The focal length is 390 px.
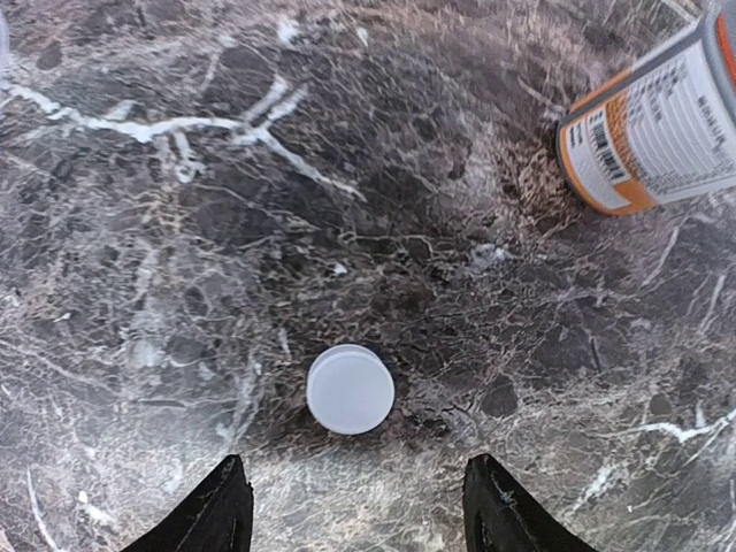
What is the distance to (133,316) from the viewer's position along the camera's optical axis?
0.127 meters

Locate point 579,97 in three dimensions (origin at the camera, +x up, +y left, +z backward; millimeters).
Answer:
(83, -103, -150)

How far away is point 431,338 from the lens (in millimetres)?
138

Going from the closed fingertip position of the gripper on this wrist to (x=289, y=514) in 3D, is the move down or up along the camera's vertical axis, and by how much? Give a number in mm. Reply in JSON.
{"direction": "down", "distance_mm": 39}

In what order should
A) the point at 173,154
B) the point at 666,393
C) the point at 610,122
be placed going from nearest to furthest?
1. the point at 610,122
2. the point at 173,154
3. the point at 666,393

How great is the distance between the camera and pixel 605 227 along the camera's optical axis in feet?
0.487

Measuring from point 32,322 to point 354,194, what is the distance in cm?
14.0

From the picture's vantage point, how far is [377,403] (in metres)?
0.123

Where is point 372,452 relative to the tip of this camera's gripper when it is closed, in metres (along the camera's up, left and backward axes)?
(-0.012, -0.005, -0.041)

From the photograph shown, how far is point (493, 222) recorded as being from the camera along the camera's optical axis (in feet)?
0.467

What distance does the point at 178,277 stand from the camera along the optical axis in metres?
0.130

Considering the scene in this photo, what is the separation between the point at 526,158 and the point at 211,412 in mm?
155

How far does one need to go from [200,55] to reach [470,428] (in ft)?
0.594

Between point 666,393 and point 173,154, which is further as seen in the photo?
point 666,393

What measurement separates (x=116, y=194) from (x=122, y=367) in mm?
65

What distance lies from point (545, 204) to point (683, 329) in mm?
108

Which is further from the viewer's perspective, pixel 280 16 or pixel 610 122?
pixel 280 16

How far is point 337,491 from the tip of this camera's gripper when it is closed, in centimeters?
4.9

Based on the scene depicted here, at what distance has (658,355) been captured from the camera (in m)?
0.150

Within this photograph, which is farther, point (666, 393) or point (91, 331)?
point (666, 393)

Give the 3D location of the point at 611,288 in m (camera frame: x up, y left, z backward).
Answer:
(-0.005, -0.111, -0.148)

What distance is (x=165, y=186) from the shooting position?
0.130 m

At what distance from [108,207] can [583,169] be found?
181 mm

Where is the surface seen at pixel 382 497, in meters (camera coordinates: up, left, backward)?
(-0.084, -0.010, -0.134)

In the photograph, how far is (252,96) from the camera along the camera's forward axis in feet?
0.440

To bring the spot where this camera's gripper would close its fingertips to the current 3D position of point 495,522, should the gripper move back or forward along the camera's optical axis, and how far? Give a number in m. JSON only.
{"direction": "back", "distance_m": 0.020}

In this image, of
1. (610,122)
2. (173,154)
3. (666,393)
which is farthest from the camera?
(666,393)
